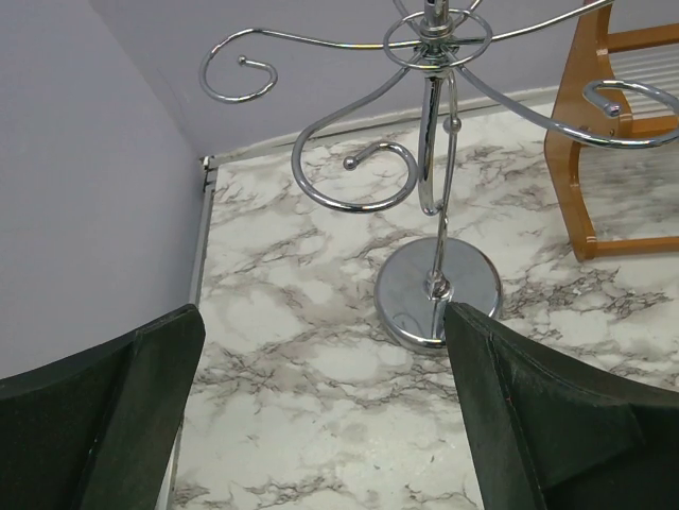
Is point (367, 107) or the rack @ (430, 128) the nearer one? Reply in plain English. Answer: The rack @ (430, 128) is nearer.
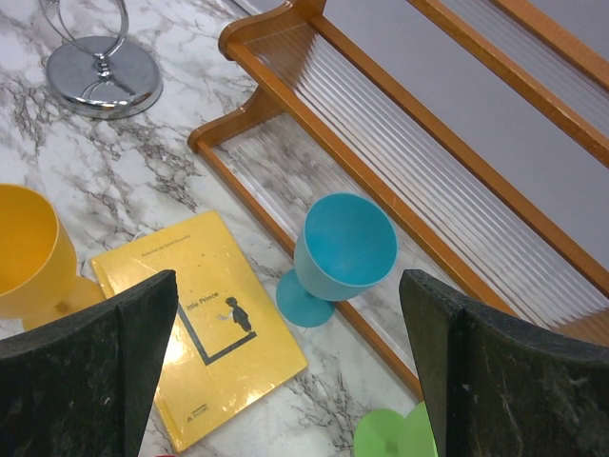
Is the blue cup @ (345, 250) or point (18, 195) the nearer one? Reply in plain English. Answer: Point (18, 195) is nearer.
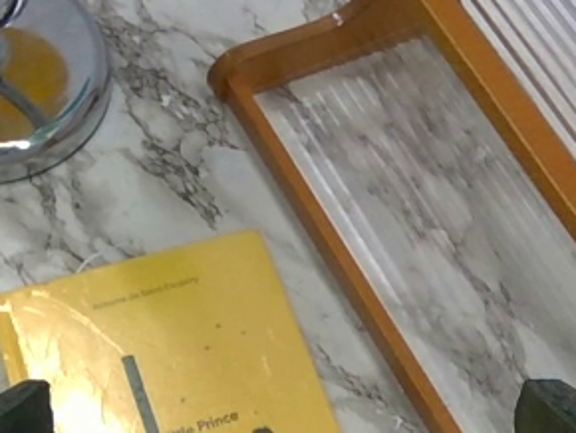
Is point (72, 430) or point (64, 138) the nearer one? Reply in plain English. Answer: Point (72, 430) is nearer.
